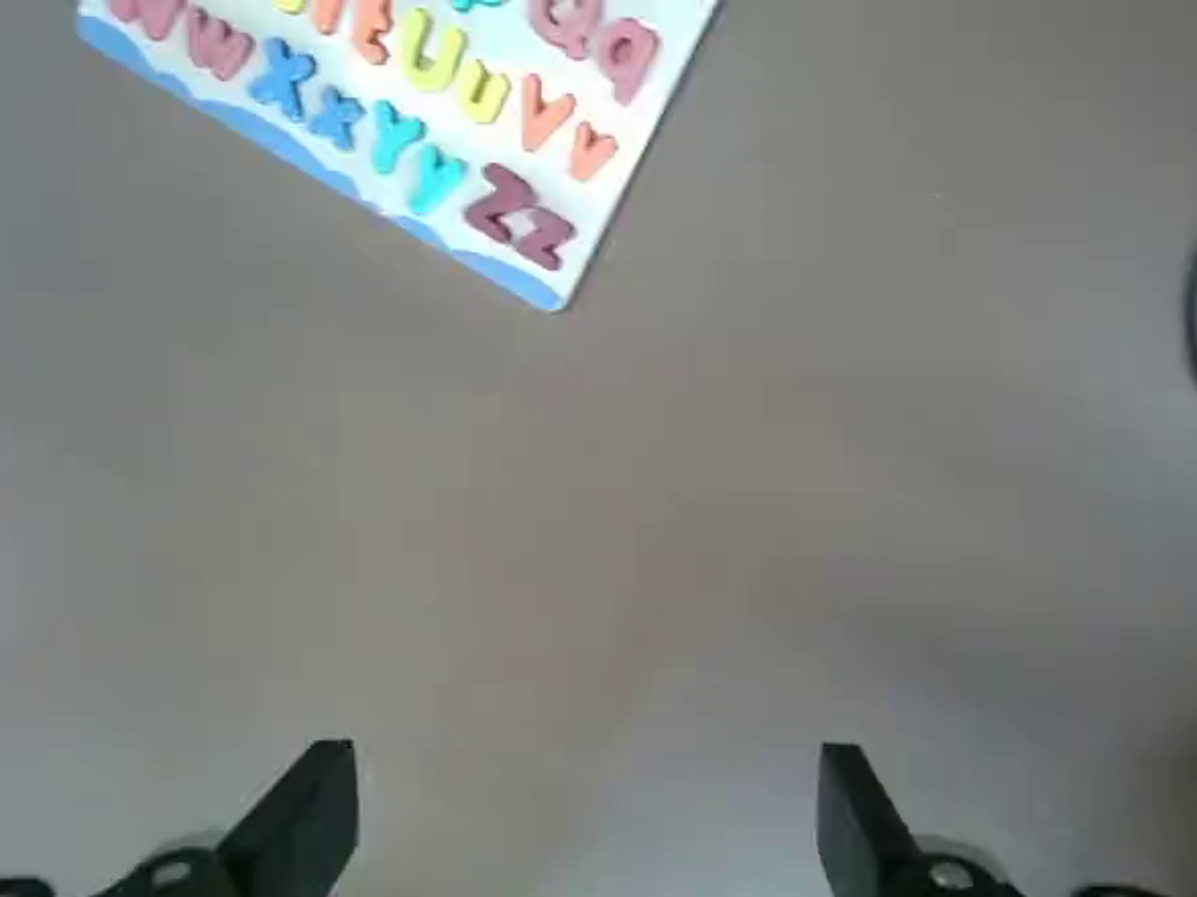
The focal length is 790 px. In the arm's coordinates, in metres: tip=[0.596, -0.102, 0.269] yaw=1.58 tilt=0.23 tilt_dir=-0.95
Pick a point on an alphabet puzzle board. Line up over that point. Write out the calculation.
Alphabet puzzle board: at (408, 102)
Where the gripper would land: (722, 467)
Error right in the image ≈ -0.157 m
Error up in the image ≈ 0.182 m
Image right, in the arm's axes = (cos(yaw), sin(yaw)) = (cos(1.58), sin(1.58)) = (-0.009, 1.000)
Image up, in the arm's axes = (-sin(yaw), cos(yaw)) = (-1.000, -0.009)
Move = error right · image right + error up · image up = -0.157 · (-0.009, 1.000) + 0.182 · (-1.000, -0.009) = (-0.181, -0.159) m
Goal = tip + move = (0.596, -0.102) + (-0.181, -0.159) = (0.415, -0.261) m
Distance to move = √((-0.181)² + (-0.159)²) = 0.241 m
Lined up already (within 0.02 m)? 0.241 ≥ 0.02, so no
